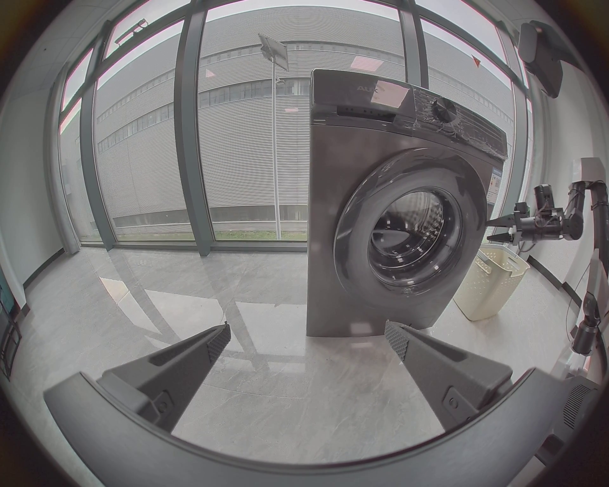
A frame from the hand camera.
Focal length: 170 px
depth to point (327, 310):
0.52 metres
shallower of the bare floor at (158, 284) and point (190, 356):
point (190, 356)
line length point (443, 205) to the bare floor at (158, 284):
1.46 metres
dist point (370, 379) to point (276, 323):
0.44 metres
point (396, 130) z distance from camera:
0.27 metres
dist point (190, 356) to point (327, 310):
0.51 metres
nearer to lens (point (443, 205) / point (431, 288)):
point (443, 205)
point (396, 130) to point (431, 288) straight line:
0.51 metres
